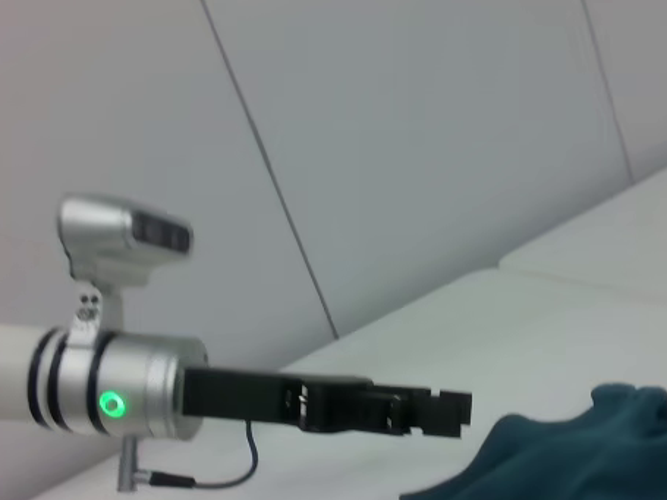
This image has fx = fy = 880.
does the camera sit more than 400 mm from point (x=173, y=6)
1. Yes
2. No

1

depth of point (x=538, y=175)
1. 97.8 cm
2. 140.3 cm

1

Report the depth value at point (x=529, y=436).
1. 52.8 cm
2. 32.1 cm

1

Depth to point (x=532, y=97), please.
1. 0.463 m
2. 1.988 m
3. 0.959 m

3

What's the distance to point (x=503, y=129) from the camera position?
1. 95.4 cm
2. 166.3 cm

1

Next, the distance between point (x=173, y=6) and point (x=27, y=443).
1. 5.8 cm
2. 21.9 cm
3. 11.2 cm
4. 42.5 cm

4

